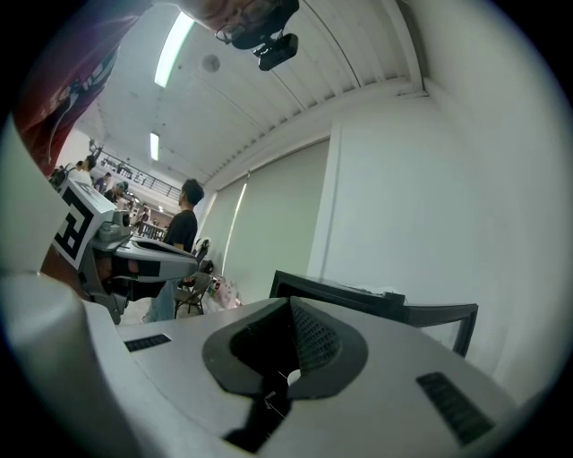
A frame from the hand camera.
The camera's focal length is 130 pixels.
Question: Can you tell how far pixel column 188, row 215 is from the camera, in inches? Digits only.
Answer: 44.4

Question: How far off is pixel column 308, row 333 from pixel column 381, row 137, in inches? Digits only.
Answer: 59.4

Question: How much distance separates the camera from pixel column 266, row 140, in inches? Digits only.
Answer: 79.5

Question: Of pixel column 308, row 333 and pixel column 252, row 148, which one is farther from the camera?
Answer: pixel column 252, row 148

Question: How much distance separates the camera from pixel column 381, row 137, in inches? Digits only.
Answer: 37.1

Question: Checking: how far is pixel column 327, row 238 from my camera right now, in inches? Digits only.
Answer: 35.6

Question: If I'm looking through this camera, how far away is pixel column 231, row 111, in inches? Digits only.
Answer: 63.2

